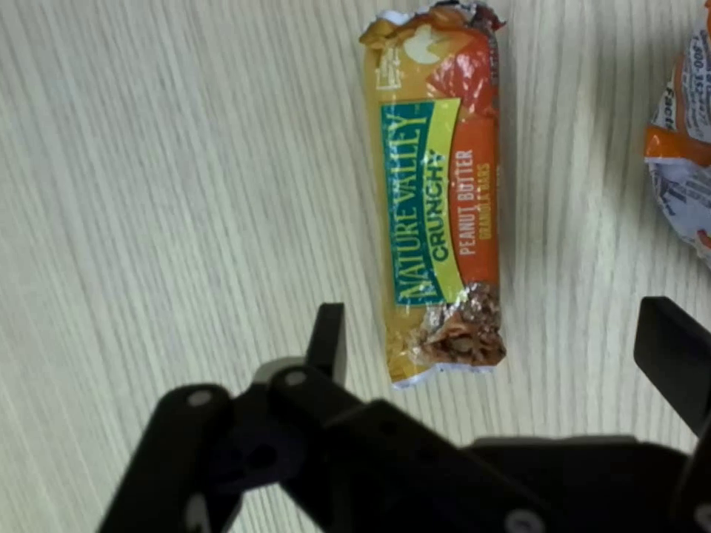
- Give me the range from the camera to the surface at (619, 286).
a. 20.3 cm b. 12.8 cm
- a
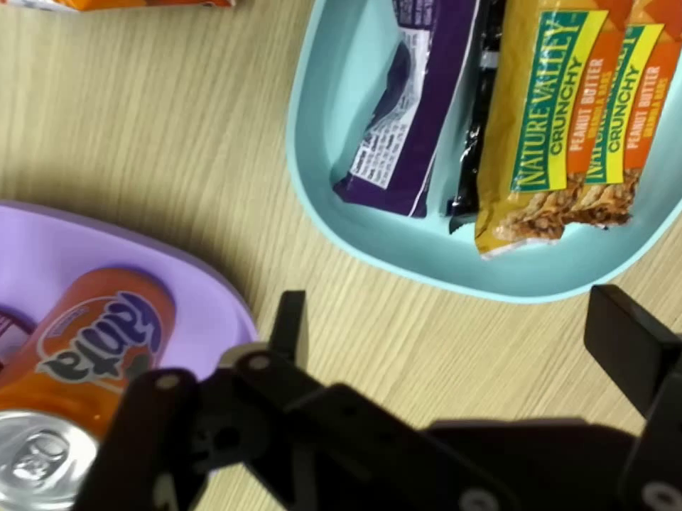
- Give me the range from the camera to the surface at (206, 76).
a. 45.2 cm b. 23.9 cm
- b
